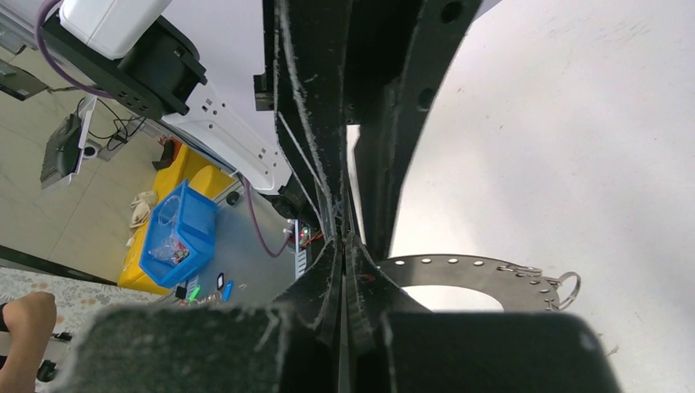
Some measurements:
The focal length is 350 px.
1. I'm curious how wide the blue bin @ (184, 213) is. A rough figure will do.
Roughly 239mm.
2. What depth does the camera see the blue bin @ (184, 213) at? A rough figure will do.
Roughly 879mm.
